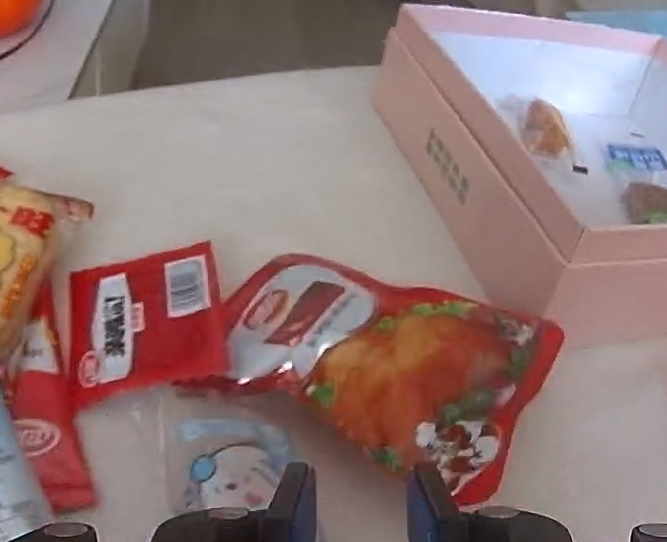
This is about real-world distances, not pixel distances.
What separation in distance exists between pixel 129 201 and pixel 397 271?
12.4 centimetres

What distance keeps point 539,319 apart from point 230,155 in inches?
6.86

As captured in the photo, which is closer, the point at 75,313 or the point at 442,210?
the point at 75,313

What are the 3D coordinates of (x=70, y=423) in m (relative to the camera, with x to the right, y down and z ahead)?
(-0.086, 0.049, 0.228)

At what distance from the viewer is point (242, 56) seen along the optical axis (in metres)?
1.58

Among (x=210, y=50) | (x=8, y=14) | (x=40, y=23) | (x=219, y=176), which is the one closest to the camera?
(x=219, y=176)

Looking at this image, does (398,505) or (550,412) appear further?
(550,412)

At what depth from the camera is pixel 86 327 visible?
0.26 m

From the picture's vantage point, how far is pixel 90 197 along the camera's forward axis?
1.062ft

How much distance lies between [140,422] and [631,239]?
0.19m

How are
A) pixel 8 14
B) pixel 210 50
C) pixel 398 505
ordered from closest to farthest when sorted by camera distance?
pixel 398 505
pixel 8 14
pixel 210 50

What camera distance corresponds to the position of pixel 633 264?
0.900 feet

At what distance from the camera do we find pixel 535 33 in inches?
16.43

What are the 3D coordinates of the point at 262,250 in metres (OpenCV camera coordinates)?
(-0.030, -0.009, 0.315)

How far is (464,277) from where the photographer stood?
1.058 feet

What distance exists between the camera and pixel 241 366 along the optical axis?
9.88 inches

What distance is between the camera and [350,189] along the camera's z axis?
14.19 inches

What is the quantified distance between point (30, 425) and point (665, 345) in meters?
0.27

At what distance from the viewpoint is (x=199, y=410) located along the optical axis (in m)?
0.23

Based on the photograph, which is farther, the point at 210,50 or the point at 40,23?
the point at 210,50

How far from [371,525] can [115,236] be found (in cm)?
16.3

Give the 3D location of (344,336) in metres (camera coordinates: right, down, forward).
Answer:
(0.004, 0.023, 0.258)

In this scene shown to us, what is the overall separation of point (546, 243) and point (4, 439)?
0.20m
